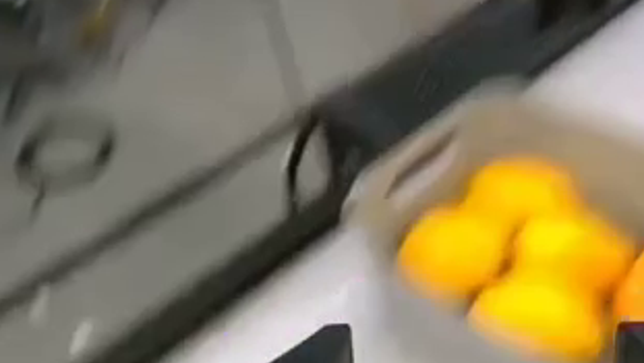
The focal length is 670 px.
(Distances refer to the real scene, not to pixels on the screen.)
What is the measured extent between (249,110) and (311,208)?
175.9 cm

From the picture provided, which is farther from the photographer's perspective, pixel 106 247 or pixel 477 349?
pixel 106 247

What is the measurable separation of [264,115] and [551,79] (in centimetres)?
163.4

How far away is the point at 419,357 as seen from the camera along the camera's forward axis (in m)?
0.350

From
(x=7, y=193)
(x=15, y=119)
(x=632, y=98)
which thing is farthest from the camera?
(x=15, y=119)

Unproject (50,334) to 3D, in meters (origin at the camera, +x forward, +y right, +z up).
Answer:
(1.552, -0.594, -0.343)

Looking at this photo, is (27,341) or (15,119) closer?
(27,341)

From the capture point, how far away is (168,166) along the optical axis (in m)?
1.990

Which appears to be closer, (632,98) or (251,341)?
(251,341)

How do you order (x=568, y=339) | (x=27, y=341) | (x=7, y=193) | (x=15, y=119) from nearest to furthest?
(x=568, y=339)
(x=27, y=341)
(x=7, y=193)
(x=15, y=119)

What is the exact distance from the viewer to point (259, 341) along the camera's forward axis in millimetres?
375

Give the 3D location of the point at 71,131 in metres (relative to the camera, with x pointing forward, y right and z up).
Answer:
(2.204, -0.756, 0.145)

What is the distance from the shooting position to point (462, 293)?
1.098ft

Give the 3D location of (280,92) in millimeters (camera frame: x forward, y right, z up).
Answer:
(2227, -124, 280)

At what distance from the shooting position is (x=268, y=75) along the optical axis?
2.319 m

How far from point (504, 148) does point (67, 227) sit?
164.1 cm

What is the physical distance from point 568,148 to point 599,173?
23 mm

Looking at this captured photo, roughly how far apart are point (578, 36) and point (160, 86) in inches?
76.11

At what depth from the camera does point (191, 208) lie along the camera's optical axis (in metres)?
1.830

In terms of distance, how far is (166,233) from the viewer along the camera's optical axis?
5.783 feet

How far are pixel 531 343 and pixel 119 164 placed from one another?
1.863 m

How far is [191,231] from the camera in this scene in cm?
175.6

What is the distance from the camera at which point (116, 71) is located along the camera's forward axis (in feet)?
8.094
